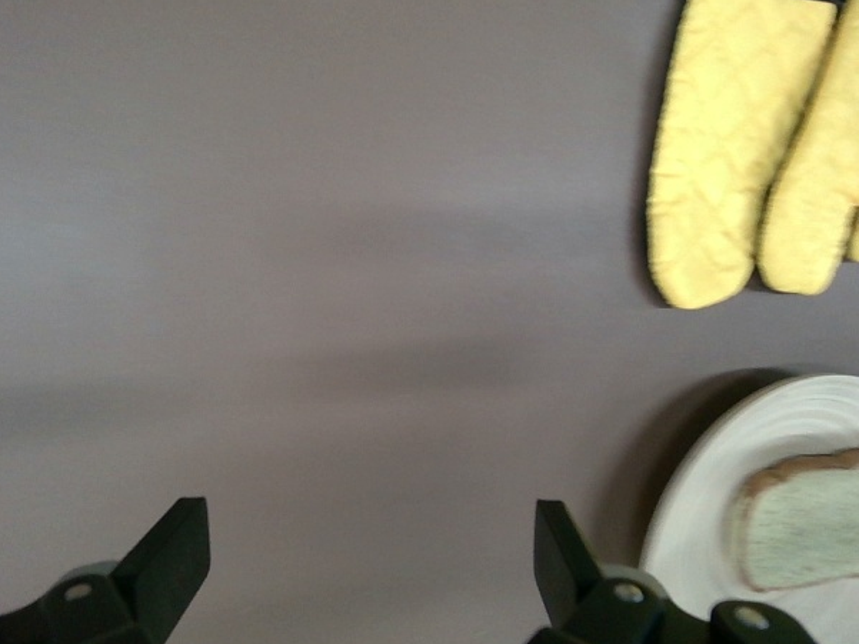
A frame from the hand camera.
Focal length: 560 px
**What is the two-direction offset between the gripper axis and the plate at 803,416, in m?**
right 0.34m; down 0.04m

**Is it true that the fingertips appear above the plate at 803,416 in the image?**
no

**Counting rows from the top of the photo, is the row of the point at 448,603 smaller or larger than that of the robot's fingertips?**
larger

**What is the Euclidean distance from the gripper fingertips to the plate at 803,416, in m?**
0.44m

